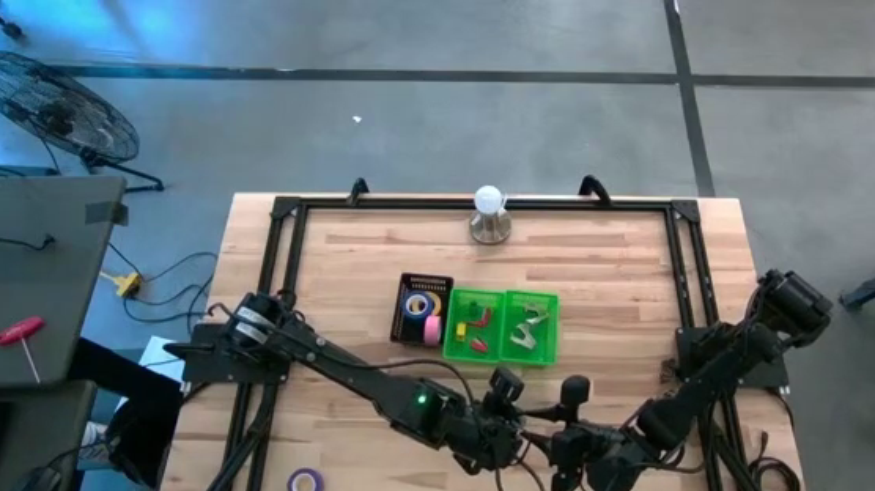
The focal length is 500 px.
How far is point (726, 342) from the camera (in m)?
0.87
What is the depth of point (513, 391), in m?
0.76
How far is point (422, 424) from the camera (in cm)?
67.2
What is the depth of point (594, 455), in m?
0.77
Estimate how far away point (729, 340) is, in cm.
86.2
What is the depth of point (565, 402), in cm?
78.9
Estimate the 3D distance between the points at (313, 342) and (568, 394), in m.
0.39
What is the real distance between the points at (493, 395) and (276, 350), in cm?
34.0
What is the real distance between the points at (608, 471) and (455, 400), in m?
0.23
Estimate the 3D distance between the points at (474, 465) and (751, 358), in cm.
43.4
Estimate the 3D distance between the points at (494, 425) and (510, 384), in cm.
10.4
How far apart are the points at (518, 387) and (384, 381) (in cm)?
20.8
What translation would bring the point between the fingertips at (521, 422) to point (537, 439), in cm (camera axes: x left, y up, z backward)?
-2.4, -2.3, 2.3
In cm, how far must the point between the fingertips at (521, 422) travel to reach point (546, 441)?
5.2
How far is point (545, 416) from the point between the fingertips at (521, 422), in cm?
5.5
